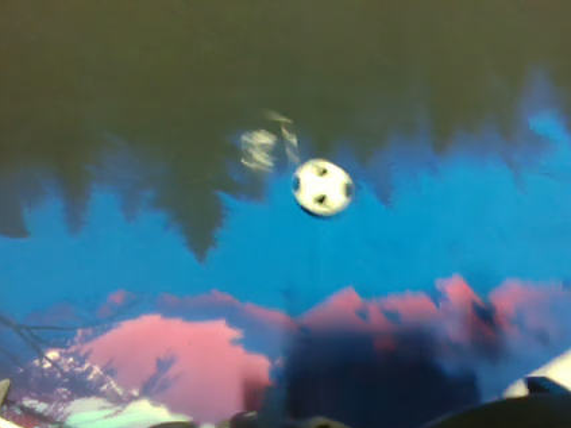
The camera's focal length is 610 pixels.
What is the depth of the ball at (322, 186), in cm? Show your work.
Actual size ≈ 3.6 cm
Edges: (302, 207), (341, 168)
Size in pixels = √((341 − 302)² + (207 − 168)²) = 55 px
Depth = focal length × actual size / size in pixels = 610 × 3.6 / 55 = 39.9 cm
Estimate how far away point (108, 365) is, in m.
0.43
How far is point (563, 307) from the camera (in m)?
0.43
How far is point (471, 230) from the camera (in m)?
0.43
